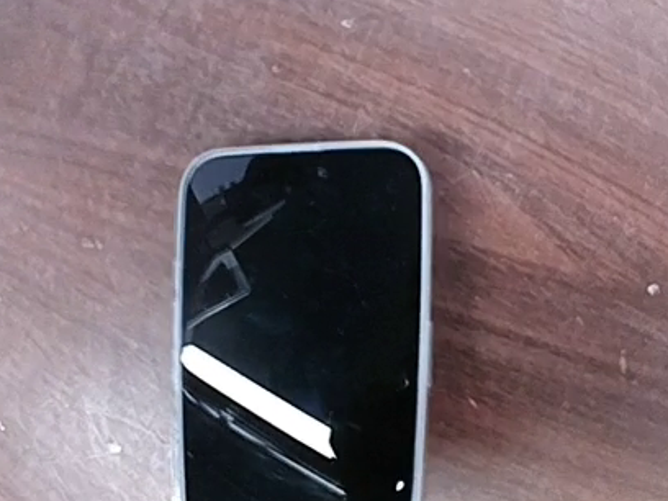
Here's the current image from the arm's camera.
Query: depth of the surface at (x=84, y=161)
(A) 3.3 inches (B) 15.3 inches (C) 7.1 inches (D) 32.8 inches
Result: (C)
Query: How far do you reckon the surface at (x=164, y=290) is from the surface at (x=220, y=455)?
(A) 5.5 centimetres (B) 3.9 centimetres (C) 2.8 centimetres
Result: (A)
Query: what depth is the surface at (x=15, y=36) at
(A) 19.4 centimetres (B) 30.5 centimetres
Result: (A)
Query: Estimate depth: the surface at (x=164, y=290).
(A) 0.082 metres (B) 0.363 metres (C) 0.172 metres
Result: (C)
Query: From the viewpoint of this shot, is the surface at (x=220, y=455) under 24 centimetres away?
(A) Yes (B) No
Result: (A)
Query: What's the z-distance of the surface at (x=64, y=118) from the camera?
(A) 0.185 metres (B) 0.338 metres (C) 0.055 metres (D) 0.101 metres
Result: (A)
